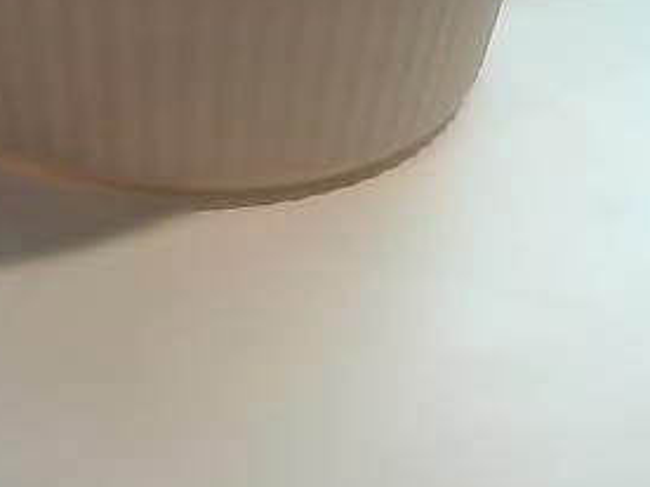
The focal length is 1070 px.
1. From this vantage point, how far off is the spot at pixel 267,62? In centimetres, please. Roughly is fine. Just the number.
26
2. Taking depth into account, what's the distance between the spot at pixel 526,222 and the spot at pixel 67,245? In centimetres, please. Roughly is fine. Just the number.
12
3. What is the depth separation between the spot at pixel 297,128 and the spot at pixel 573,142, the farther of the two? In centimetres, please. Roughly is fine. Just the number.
6
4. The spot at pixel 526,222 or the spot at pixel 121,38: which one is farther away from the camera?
spot at pixel 526,222
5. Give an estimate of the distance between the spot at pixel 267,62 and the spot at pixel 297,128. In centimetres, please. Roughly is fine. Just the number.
2
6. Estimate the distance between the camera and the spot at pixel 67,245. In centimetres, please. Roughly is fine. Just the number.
27
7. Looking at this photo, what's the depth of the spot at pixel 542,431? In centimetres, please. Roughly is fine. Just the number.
24
